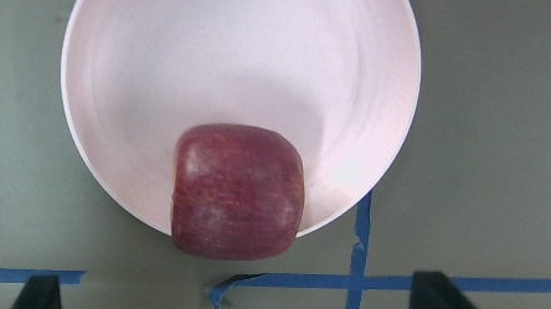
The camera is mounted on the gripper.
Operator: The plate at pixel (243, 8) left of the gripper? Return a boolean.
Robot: False
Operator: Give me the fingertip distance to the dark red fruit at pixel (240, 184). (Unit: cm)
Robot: 12.4
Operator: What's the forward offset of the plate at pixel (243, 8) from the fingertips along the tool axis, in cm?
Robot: 19.3
